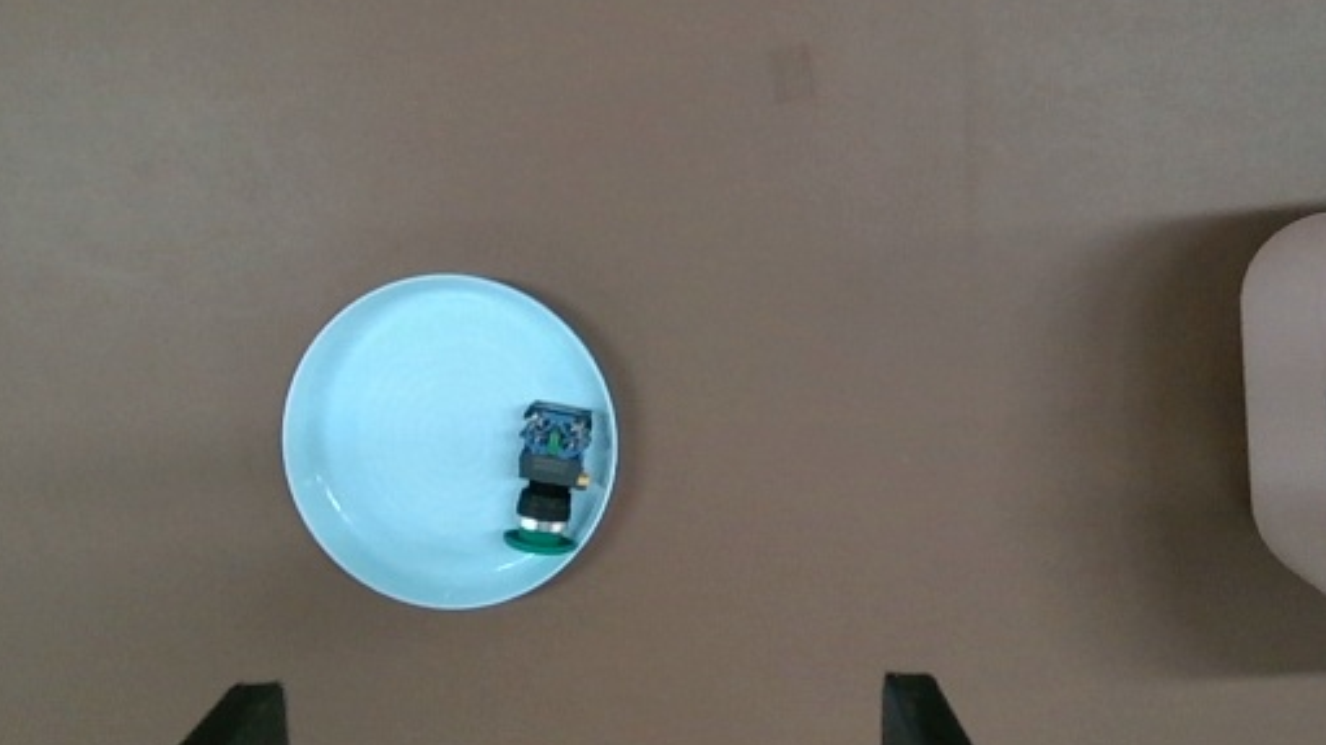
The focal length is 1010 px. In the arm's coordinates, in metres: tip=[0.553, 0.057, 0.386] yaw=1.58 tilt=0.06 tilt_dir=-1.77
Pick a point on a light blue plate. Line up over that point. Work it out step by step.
Light blue plate: pixel (413, 393)
Where the gripper would land: (677, 372)
Offset right in the image ≈ -0.147 m
Offset up in the image ≈ -0.010 m
Image right, in the arm's axes = (cos(yaw), sin(yaw)) = (cos(1.58), sin(1.58)) = (-0.009, 1.000)
Image up, in the arm's axes = (-sin(yaw), cos(yaw)) = (-1.000, -0.009)
Move = offset right * image right + offset up * image up = -0.147 * (-0.009, 1.000) + (-0.010) * (-1.000, -0.009) = (0.011, -0.147) m
Goal = tip + move = (0.553, 0.057) + (0.011, -0.147) = (0.564, -0.090) m
Distance to move = sqrt(0.011^2 + (-0.147)^2) = 0.147 m
Already lined up (within 0.02 m)? 0.147 >= 0.02, so no
